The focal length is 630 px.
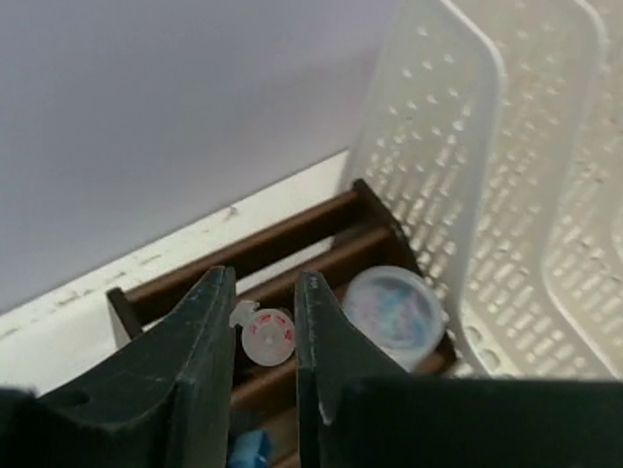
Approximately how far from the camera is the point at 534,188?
430 mm

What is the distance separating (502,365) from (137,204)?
318 mm

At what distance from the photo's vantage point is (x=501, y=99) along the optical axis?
0.32 meters

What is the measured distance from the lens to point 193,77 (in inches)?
16.36

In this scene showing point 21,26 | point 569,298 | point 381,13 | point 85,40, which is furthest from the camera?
point 569,298

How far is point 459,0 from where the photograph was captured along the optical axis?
1.211 ft

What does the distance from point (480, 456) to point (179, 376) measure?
0.06 meters

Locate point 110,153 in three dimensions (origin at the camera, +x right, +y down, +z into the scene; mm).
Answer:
(-137, -55, 420)

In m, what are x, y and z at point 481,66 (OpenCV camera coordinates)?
(0.087, -0.087, 0.320)

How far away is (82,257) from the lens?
481 millimetres

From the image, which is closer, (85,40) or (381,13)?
(85,40)

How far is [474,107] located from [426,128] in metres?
0.05

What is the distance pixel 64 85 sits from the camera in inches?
13.93

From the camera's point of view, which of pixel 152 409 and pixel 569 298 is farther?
pixel 569 298

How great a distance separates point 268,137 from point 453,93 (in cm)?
21.1

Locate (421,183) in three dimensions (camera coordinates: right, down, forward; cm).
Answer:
(7.1, -3.3, 40.3)

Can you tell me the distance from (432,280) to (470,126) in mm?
128

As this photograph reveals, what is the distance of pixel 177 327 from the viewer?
105mm

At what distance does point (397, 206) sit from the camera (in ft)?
1.43

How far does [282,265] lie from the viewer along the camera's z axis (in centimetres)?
41.7

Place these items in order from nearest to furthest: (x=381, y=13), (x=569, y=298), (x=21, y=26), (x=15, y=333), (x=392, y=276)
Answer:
1. (x=21, y=26)
2. (x=392, y=276)
3. (x=15, y=333)
4. (x=381, y=13)
5. (x=569, y=298)

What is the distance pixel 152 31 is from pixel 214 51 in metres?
0.06

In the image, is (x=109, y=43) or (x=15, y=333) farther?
(x=15, y=333)
